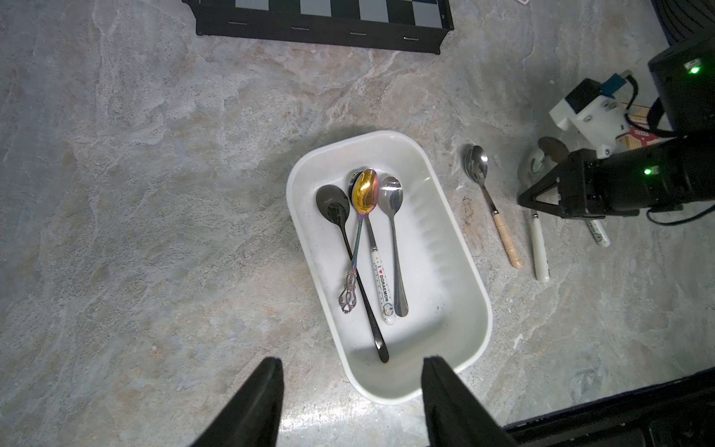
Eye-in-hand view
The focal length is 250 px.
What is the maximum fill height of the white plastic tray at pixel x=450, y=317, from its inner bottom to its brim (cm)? about 6.4 cm
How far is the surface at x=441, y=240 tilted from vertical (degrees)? about 6°
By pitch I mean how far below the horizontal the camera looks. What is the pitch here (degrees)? about 72°
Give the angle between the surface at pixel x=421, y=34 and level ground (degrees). about 83°
